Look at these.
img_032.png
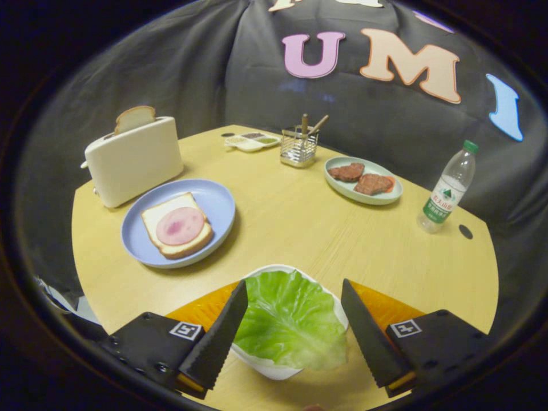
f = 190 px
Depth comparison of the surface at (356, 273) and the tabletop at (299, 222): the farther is the tabletop at (299, 222).
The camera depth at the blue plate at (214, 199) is 34 centimetres.
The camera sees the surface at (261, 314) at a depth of 17 centimetres.
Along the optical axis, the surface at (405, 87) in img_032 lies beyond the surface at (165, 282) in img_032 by 15 centimetres.
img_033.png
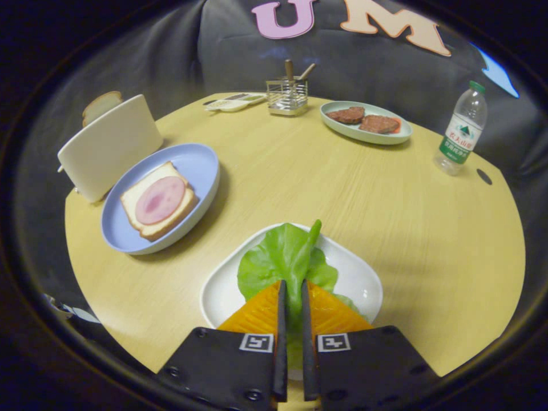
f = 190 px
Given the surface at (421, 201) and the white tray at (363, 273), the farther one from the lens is the surface at (421, 201).
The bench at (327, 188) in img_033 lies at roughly 24 centimetres from the camera.
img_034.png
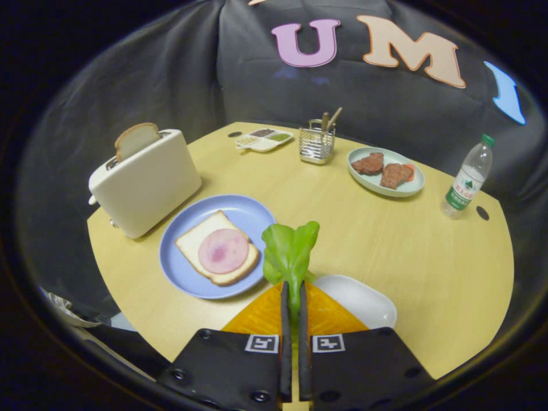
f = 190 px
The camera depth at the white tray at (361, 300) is 20 centimetres.
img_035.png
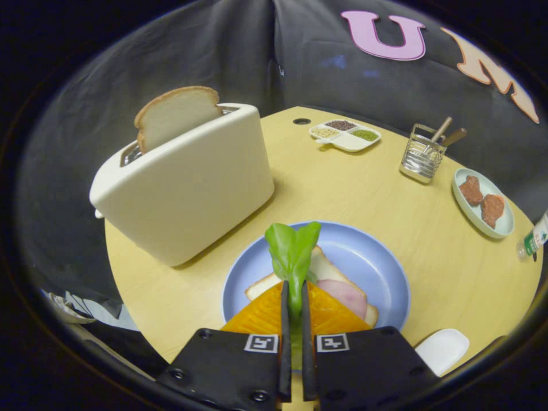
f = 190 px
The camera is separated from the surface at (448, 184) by 27 centimetres.
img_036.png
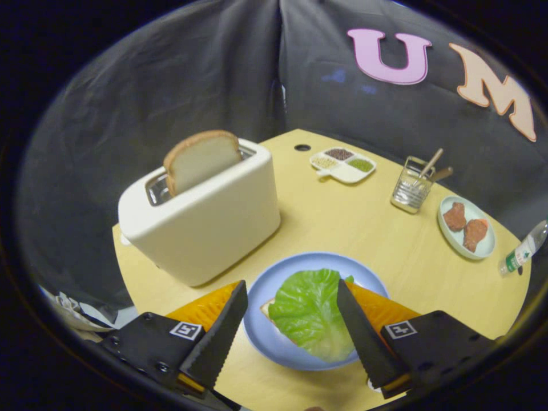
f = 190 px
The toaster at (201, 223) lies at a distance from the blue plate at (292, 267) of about 15 centimetres.
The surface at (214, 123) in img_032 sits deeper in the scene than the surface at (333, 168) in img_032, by 49 centimetres.
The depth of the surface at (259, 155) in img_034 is 53 centimetres.
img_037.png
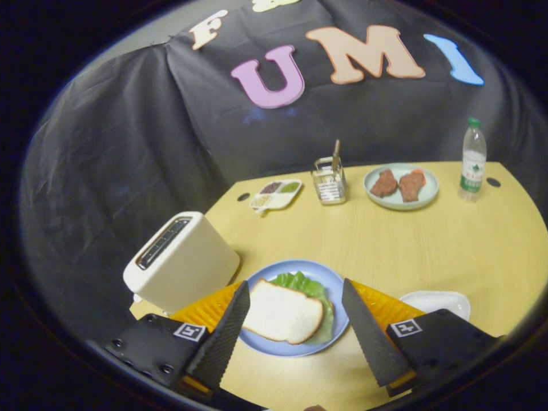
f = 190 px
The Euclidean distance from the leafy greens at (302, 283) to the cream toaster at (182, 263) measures 21 centimetres.
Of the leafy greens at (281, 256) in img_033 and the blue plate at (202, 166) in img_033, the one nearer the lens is the leafy greens.
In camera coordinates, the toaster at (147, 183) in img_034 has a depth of 30 centimetres.
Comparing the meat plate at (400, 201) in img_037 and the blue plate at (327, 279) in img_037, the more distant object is the meat plate.
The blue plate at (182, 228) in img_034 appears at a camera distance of 33 centimetres.
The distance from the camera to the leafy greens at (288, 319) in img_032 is 17 centimetres.
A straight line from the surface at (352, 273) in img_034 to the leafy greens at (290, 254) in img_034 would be 17 centimetres long.
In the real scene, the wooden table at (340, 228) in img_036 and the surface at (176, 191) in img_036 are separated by 29 centimetres, point to point.
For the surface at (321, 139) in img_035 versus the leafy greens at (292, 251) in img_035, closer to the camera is the leafy greens at (292, 251) in img_035.
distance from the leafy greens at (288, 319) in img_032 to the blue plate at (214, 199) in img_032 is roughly 27 centimetres
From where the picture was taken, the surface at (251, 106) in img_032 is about 81 centimetres away.
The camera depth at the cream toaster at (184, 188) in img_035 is 18 centimetres.
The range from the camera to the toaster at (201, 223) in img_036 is 21 centimetres.
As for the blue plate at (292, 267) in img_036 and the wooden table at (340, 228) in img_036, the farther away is the wooden table.
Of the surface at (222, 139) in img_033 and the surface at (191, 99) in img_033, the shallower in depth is the surface at (222, 139) in img_033.
